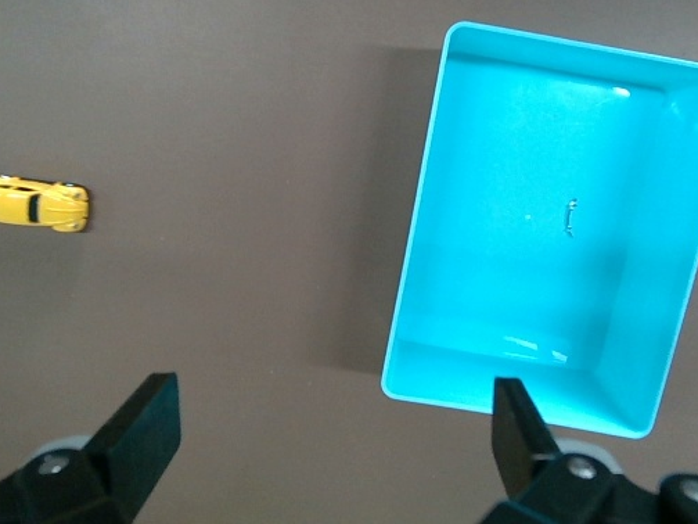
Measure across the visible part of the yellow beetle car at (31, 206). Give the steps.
True size ≈ 4.4 cm
Endpoints: (29, 225), (35, 181)
Apparent size = √((35 - 29)² + (225 - 181)²) = 44 px
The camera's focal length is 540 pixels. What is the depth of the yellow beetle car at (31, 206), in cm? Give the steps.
Distance from the camera = focal length × true size / apparent size = 540 × 4.4 / 44 = 54.0 cm
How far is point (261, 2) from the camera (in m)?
0.52
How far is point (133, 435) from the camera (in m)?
0.12
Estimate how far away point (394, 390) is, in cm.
46.5
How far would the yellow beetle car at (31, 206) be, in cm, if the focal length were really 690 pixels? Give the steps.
Distance from the camera = focal length × true size / apparent size = 690 × 4.4 / 44 = 69.0 cm
